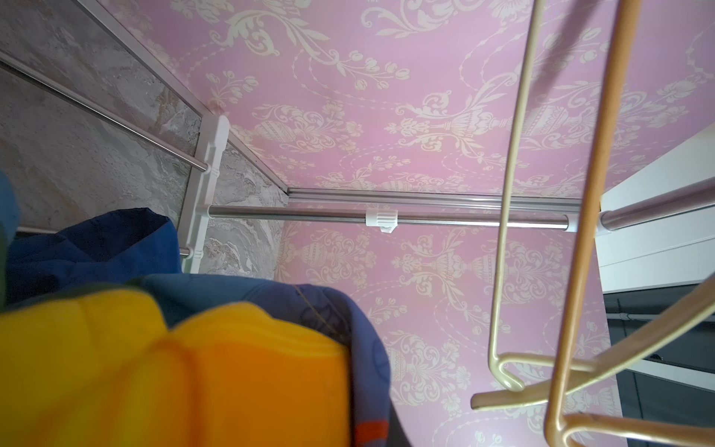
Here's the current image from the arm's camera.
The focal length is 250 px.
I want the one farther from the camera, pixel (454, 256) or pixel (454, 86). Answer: pixel (454, 256)
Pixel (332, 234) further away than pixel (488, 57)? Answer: Yes
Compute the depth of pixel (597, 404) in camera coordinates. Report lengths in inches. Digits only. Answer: 23.8
